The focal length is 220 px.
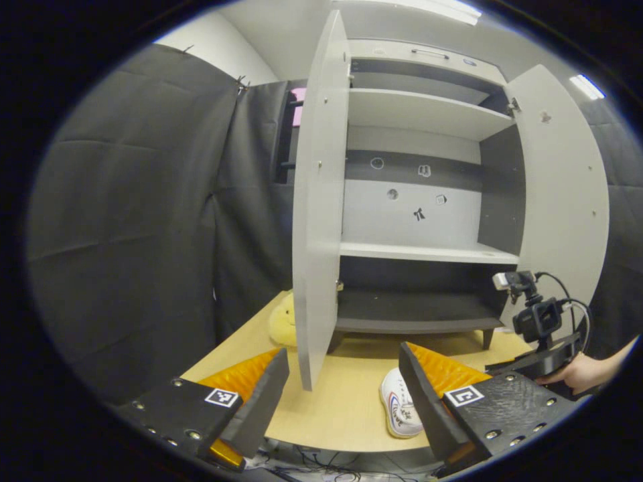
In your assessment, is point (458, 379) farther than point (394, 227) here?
No

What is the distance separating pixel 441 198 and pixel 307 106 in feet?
1.99

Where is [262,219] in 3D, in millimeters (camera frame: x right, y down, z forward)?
(-252, -104, 878)

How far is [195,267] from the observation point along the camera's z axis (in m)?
0.83

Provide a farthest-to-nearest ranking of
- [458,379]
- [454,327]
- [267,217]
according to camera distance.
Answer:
[267,217]
[454,327]
[458,379]

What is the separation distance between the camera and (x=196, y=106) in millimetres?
691

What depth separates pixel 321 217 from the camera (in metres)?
0.24

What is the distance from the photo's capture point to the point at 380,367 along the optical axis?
42.0cm

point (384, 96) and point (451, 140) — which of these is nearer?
point (384, 96)

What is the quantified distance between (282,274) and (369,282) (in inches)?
15.29

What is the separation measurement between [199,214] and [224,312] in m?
0.55

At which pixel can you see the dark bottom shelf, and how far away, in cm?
[414, 308], 50.6 cm

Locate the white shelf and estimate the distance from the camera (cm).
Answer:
(427, 253), 41.3 cm

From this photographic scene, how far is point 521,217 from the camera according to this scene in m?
0.36

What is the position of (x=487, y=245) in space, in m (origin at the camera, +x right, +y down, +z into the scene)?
(0.526, 0.015, 0.534)

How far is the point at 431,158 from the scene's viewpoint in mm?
603

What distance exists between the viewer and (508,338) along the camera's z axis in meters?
0.41

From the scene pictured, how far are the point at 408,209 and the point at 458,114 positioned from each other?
0.39m

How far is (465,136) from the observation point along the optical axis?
1.789 feet
